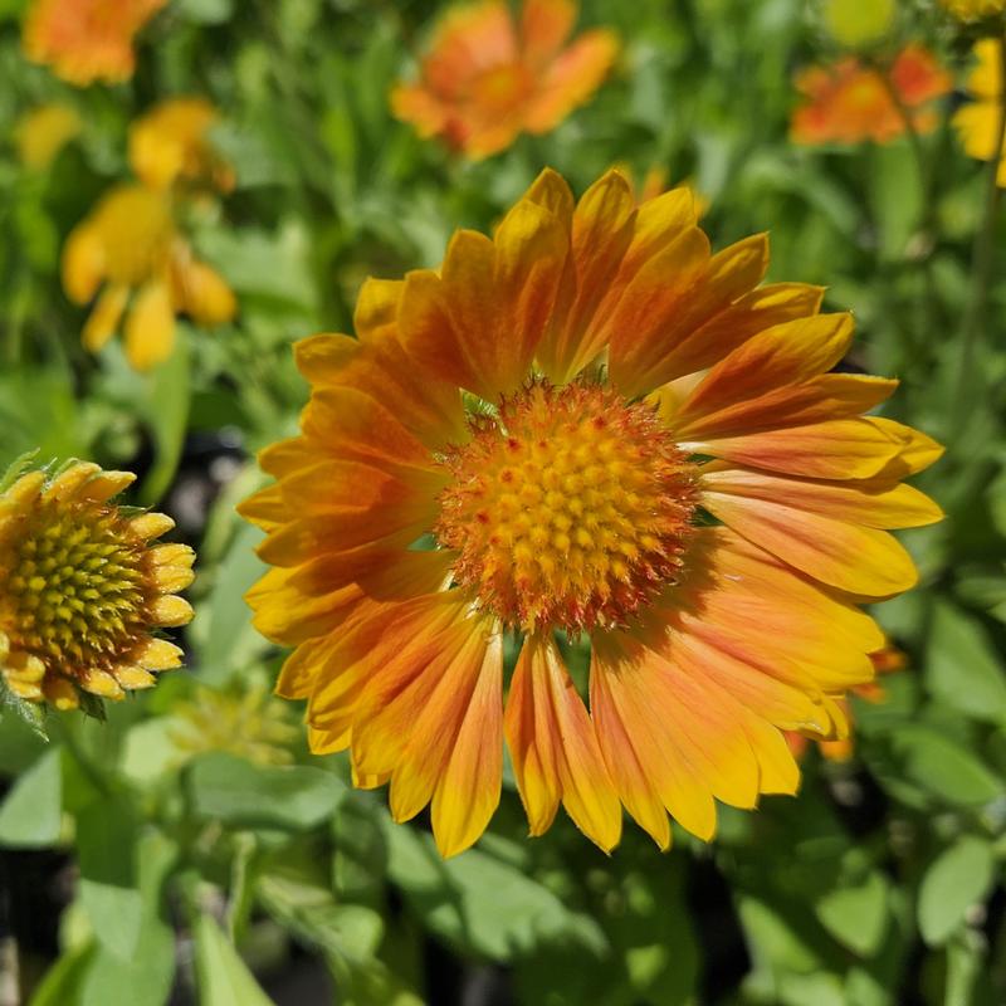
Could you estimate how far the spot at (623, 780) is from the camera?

17.4 centimetres

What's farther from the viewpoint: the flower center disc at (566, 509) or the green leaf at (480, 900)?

The green leaf

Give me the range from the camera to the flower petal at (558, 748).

17.9 centimetres

